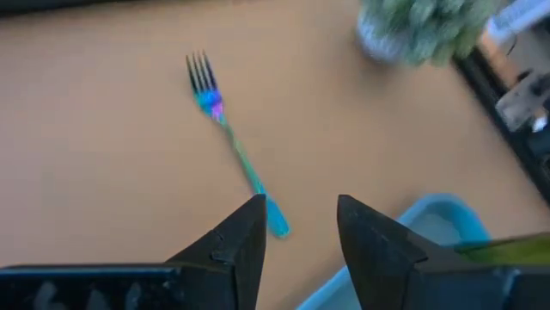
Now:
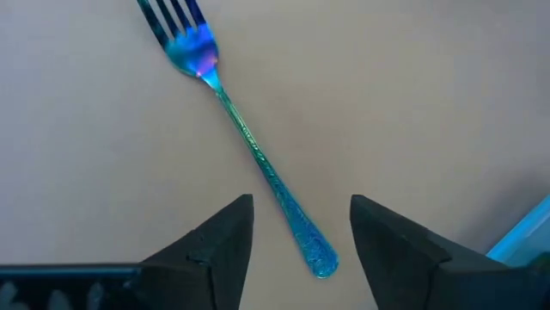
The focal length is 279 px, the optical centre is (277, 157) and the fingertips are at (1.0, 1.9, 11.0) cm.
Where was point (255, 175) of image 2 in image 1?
[240, 176]
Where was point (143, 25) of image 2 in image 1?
[183, 86]
